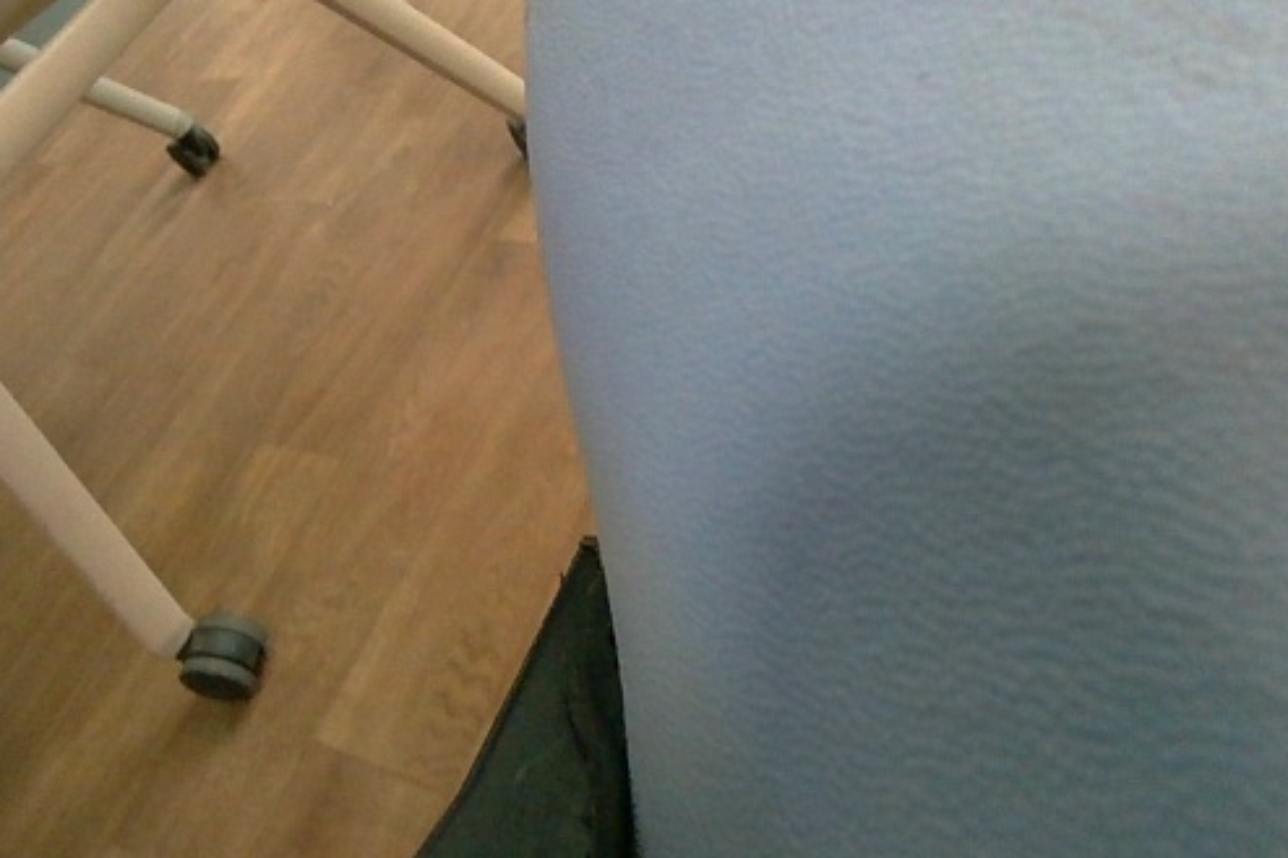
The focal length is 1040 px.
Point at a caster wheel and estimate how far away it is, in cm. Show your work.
Position in the image: (222, 661)
Edge pixels: (211, 698), (232, 617)
Size in pixels = sqrt((232 - 211)**2 + (698 - 617)**2) = 84 px
True size ~ 5.4 cm
Depth = focal length * true size / size in pixels = 1040 * 5.4 / 84 = 66.9 cm
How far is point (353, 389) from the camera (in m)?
0.871
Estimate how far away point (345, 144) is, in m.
1.190
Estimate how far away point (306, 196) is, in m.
1.140
